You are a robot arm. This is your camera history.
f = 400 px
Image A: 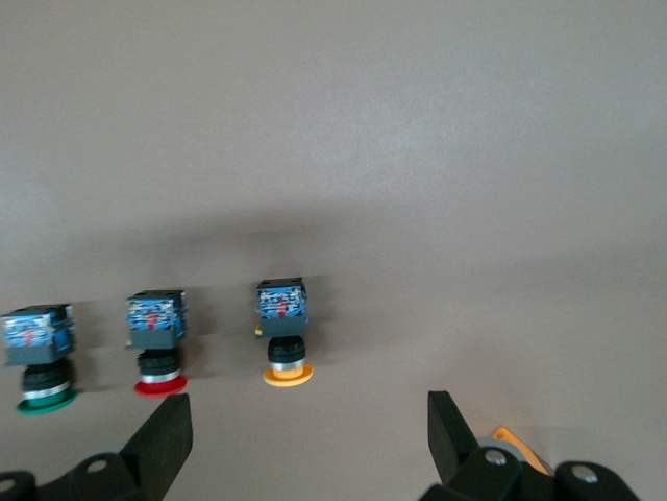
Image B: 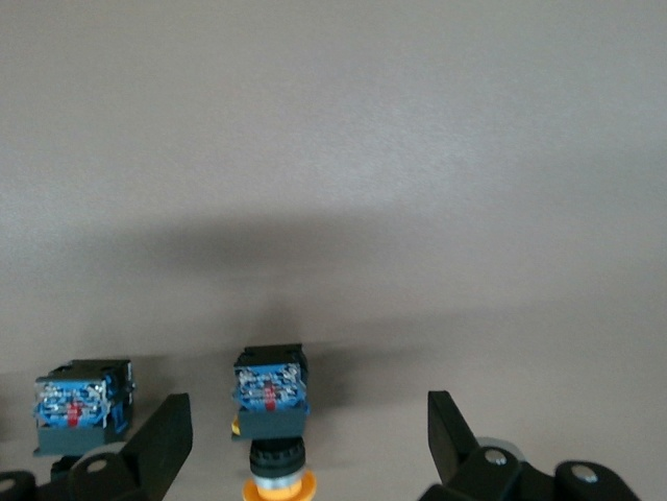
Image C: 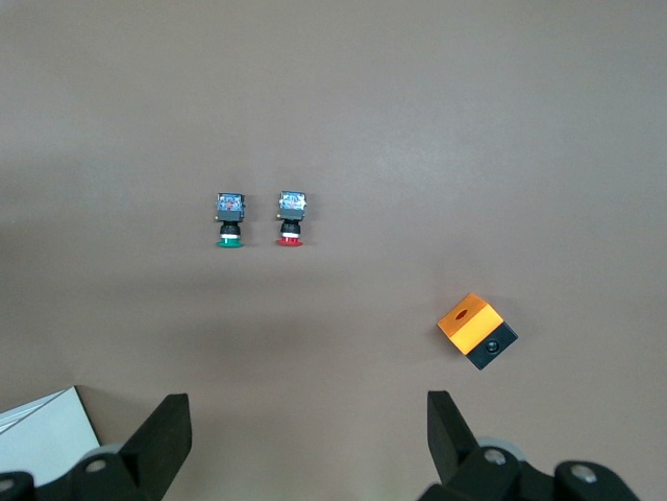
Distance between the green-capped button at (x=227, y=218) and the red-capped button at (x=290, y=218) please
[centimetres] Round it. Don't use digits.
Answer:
nine centimetres
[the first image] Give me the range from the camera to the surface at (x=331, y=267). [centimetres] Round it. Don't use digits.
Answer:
thirty-three centimetres
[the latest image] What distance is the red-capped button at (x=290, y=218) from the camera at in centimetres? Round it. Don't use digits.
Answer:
fifty-nine centimetres
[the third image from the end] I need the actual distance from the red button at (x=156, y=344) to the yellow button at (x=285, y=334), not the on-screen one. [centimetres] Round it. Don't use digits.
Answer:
ten centimetres
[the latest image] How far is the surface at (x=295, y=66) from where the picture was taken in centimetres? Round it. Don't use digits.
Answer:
fifty-nine centimetres
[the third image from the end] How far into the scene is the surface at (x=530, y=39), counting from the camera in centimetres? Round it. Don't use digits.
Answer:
thirty centimetres
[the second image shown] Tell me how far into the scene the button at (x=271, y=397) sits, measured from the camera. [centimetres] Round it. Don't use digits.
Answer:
twenty centimetres
